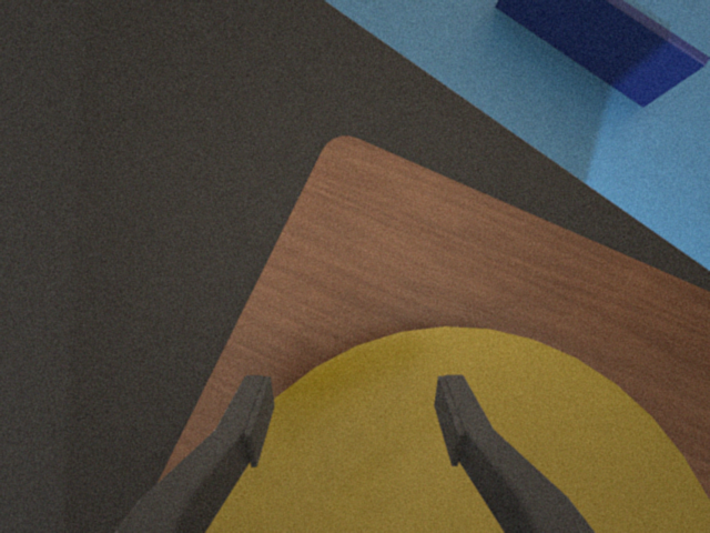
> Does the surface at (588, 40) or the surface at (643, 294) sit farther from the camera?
surface at (588, 40)
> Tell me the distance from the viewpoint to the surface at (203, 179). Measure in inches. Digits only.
7.0
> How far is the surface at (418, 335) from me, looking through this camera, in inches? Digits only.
5.9
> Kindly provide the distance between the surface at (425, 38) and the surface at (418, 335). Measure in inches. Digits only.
55.9
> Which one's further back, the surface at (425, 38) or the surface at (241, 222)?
surface at (425, 38)
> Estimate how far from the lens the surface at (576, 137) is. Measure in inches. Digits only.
46.0
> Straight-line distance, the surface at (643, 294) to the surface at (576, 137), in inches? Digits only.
51.2
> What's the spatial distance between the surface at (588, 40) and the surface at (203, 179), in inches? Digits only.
60.9
